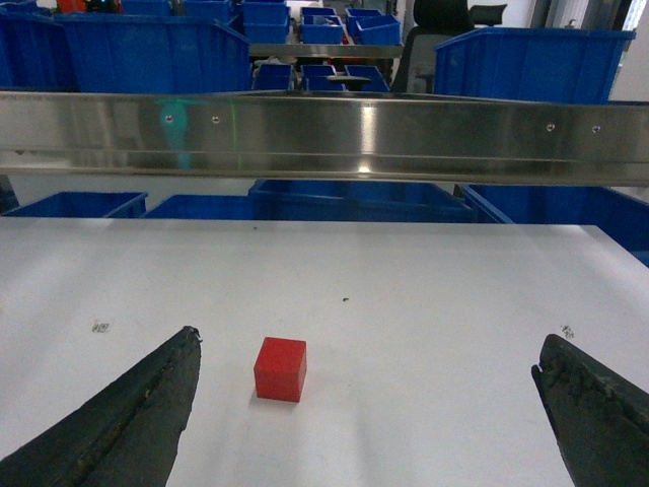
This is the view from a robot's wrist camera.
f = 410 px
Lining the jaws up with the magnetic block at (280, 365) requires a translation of 2.1 inches to the left and 6.3 inches down.
